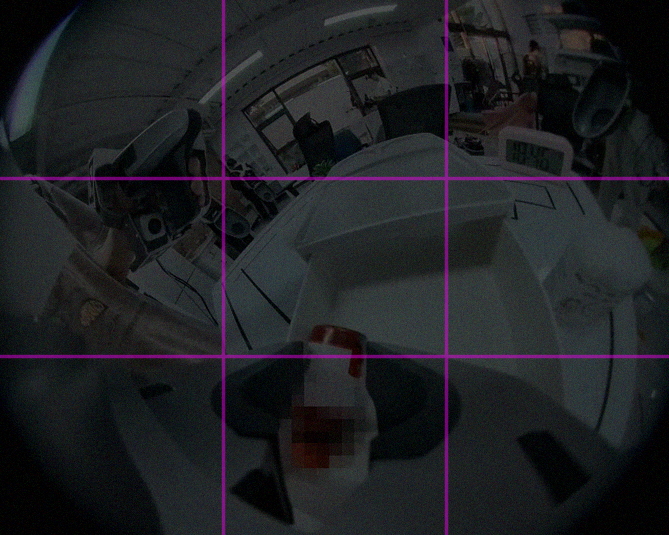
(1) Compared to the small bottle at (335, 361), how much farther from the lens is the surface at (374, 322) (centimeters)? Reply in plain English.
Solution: About 4.7 cm.
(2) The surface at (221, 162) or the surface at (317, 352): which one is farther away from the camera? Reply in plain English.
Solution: the surface at (221, 162)
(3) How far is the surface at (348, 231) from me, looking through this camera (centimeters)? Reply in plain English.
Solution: 12.0 cm.
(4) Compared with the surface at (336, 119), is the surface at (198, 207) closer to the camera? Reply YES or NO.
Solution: YES
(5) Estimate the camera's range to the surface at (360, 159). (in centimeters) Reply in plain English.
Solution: The surface at (360, 159) sits about 24.0 cm away.
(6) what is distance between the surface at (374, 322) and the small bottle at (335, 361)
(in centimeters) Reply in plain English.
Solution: My estimate is 6.1 cm.
